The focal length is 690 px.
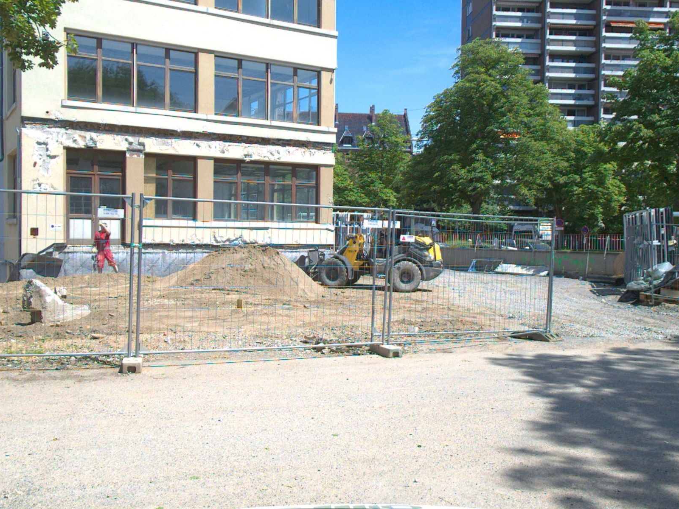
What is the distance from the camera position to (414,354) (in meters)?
9.75

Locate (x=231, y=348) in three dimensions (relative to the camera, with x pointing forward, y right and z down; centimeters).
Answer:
(984, -156, 128)

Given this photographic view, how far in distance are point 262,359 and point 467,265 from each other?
29.0 metres

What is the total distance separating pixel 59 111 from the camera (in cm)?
2533

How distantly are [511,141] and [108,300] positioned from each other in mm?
30621

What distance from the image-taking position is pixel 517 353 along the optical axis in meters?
10.0

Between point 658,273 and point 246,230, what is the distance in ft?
54.9

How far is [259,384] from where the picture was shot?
25.0ft

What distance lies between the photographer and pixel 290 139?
30393 millimetres

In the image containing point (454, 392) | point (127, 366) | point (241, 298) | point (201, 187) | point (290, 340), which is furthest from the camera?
point (201, 187)

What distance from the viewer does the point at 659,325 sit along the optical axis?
46.6 ft

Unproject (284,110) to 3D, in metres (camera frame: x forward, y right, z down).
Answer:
(35.30, -2.82, -7.06)

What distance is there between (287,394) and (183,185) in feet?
82.0

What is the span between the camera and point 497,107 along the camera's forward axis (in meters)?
43.0

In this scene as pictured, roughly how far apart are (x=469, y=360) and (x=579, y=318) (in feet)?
22.3

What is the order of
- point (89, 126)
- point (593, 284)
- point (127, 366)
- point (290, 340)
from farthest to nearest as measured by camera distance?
point (89, 126) → point (593, 284) → point (290, 340) → point (127, 366)

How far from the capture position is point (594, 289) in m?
22.9

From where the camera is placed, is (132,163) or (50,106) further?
(132,163)

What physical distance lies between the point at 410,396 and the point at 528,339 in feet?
17.5

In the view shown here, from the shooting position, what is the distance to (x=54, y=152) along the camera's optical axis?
25.3 m

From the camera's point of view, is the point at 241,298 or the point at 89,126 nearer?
the point at 241,298

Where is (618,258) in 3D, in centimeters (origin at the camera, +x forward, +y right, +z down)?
(2888, 1168, 18)

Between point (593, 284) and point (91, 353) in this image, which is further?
point (593, 284)
